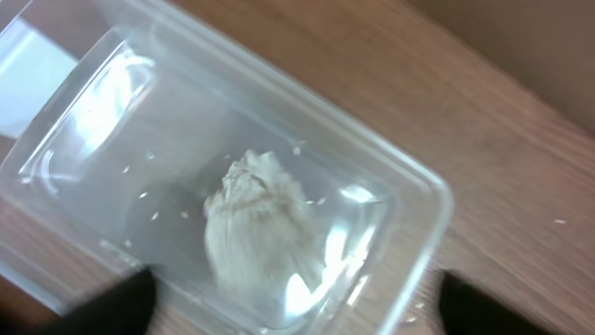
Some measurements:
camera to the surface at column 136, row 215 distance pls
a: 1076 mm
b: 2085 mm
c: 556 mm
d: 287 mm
d
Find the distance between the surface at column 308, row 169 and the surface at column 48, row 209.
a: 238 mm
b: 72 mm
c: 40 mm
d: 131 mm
a
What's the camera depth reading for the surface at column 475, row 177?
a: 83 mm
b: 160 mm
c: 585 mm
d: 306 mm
d
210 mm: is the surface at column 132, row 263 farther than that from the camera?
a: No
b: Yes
b
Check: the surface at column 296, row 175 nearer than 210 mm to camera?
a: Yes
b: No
b
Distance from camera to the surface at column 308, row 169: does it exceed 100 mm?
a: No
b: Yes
b
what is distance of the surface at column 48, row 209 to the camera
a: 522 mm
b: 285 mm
b
